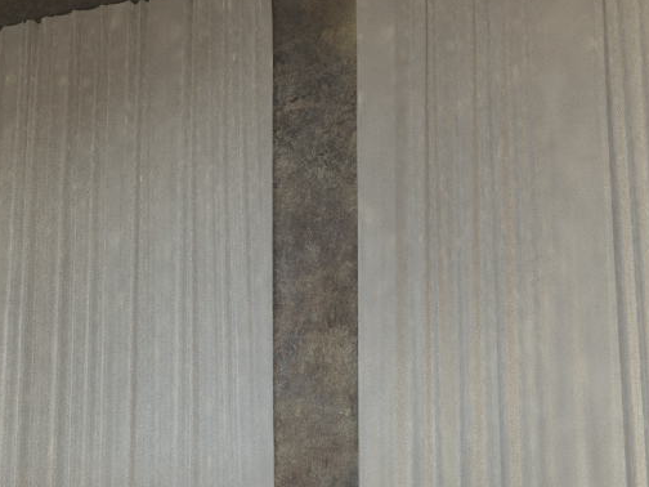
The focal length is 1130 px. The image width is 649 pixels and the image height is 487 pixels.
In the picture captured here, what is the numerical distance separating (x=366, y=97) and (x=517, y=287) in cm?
271

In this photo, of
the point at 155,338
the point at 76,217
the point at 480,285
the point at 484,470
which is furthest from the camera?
the point at 76,217

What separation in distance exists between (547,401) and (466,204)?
219 centimetres

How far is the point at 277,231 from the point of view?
12.4 meters

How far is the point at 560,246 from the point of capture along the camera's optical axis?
1120 centimetres

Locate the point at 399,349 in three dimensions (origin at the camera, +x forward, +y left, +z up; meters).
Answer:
(11.32, -0.75, -1.05)

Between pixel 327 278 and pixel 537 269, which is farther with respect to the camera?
pixel 327 278

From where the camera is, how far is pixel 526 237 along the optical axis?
11.4m

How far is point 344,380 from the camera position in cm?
1156

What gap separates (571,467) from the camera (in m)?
10.4

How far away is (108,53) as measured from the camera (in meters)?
13.7

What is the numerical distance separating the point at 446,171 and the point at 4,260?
16.9 feet

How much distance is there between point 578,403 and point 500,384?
772mm

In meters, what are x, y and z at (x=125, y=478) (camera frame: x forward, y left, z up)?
(11.73, 2.11, -2.46)

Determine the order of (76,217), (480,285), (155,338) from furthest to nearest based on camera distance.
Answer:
(76,217)
(155,338)
(480,285)

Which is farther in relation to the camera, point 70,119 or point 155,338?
point 70,119

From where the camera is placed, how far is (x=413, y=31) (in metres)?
12.5

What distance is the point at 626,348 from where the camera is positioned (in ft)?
34.8

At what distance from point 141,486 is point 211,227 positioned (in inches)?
114

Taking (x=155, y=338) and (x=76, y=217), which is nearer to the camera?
(x=155, y=338)

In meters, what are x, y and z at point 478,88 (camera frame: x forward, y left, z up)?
(12.14, -1.57, 1.54)

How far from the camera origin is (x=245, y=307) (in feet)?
39.3

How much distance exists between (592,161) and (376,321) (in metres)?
2.59
